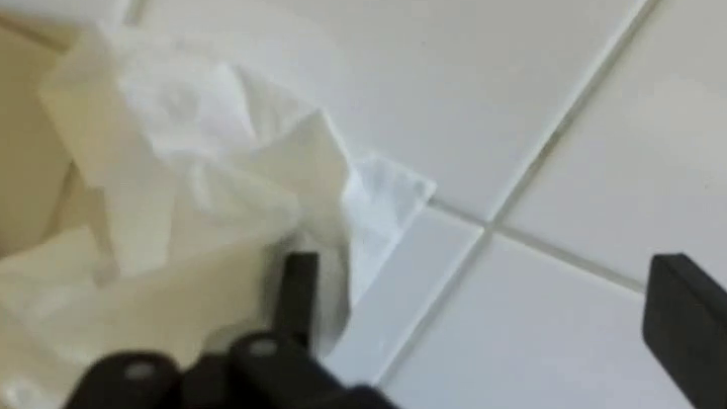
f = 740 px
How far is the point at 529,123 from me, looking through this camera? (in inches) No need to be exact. 8 inches
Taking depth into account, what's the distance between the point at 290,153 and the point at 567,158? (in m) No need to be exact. 0.08 meters
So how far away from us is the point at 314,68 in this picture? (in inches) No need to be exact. 7 inches
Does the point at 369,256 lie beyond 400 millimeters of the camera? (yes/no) no
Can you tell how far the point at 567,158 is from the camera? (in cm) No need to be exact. 21 centimeters
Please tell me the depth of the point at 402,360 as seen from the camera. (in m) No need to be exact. 0.24 meters
